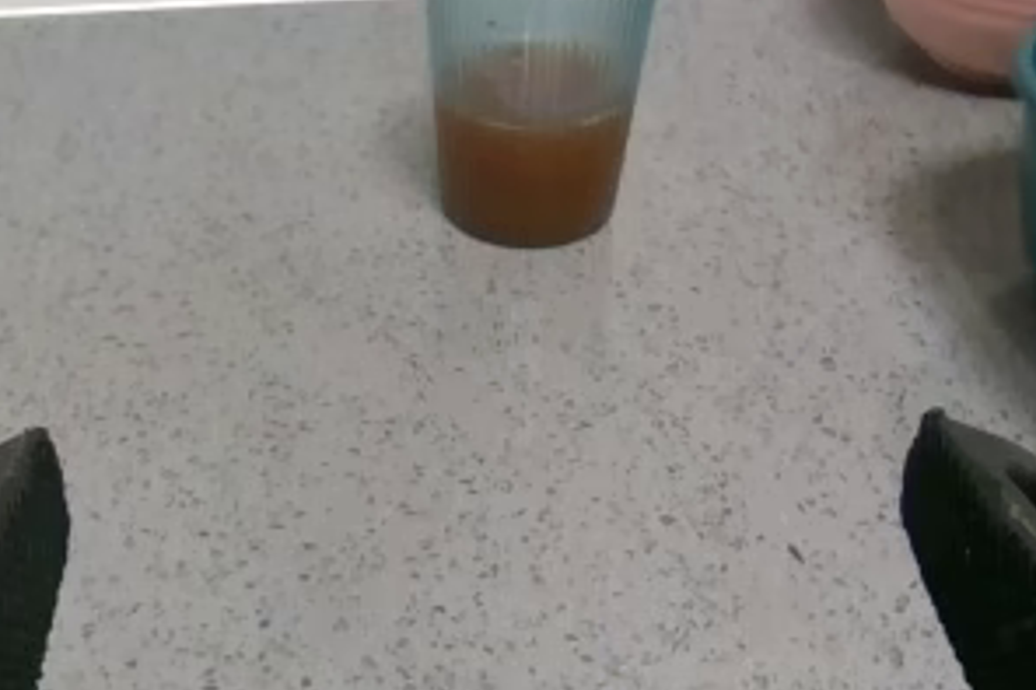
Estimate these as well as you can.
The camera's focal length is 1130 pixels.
For my lab report, what is the width of the liquid at column 530, row 113 in centimeters? Number only.
6.9

